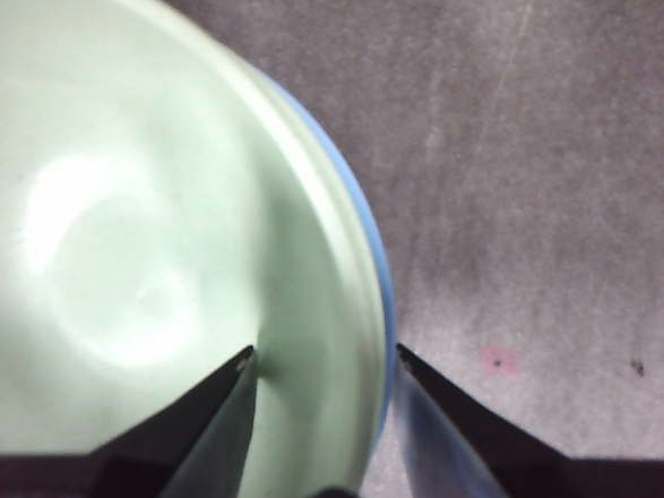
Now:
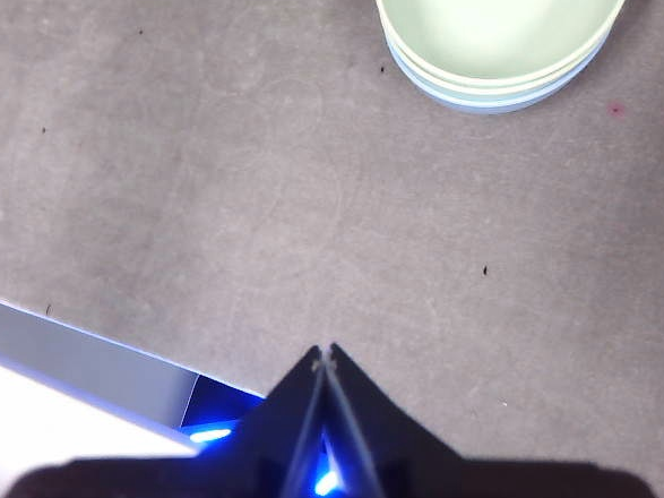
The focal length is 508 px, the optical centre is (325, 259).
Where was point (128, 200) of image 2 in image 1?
out of view
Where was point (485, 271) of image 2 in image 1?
out of view
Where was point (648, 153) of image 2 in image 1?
[602, 431]
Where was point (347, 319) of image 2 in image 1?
out of view
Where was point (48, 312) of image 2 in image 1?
out of view
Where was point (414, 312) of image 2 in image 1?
out of view
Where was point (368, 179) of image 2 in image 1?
out of view
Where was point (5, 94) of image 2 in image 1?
out of view
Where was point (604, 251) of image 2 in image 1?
out of view
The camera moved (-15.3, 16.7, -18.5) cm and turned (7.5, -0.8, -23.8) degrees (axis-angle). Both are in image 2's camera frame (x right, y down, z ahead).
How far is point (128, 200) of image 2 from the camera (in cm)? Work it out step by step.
Same point in image 1: out of view, so can't triangulate
Estimated depth ≈ 42.2 cm
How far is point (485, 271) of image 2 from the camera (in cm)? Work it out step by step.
Same point in image 1: out of view, so can't triangulate
Estimated depth ≈ 34.6 cm
